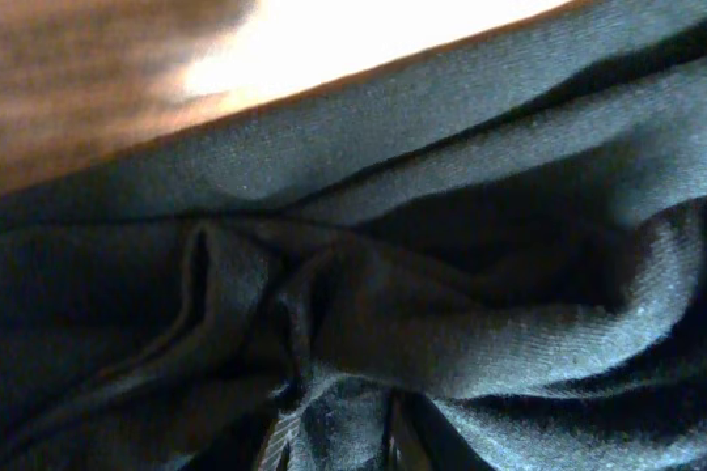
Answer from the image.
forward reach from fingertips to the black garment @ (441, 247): 2.0cm
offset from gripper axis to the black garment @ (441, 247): right by 2.4cm / up by 2.5cm
